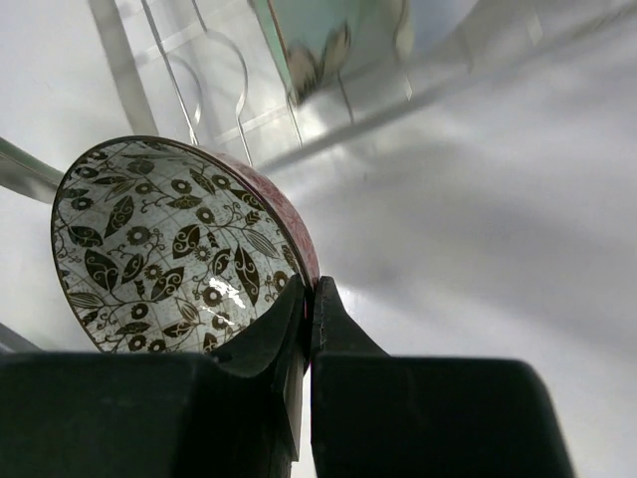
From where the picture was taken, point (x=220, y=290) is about 20cm away.
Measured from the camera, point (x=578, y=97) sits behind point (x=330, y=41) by 7cm.
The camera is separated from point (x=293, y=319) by 10cm.
